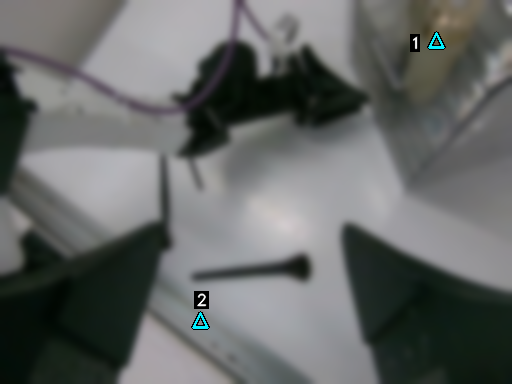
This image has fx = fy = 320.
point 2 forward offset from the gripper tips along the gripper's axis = 80 mm
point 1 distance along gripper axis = 206 mm
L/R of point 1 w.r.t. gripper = Right
